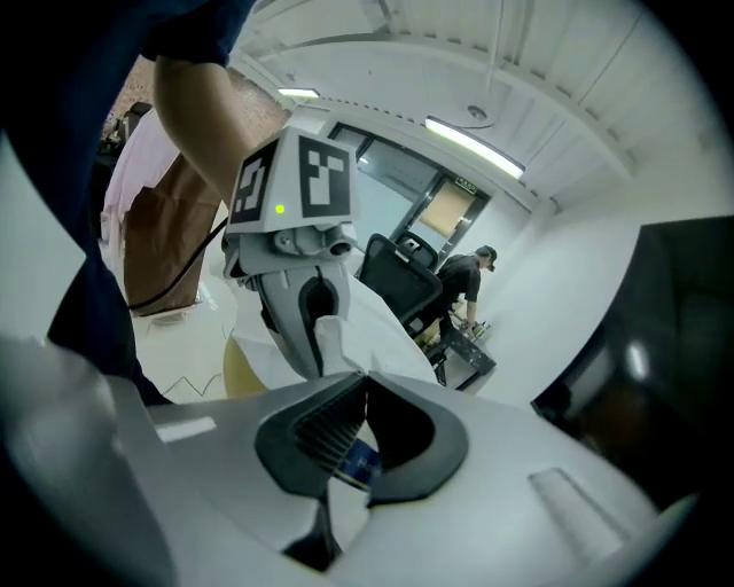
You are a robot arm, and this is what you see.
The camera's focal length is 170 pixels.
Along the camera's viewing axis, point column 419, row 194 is 2.69 m out.
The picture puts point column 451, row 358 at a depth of 1.73 m.
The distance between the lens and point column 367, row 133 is 2.79 m.
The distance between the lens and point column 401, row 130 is 2.21 m.
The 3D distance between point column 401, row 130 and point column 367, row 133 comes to 0.96 m.
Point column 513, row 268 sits 1.82 m from the camera.
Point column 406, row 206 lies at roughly 2.79 m from the camera.
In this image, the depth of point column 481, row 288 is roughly 2.02 m.
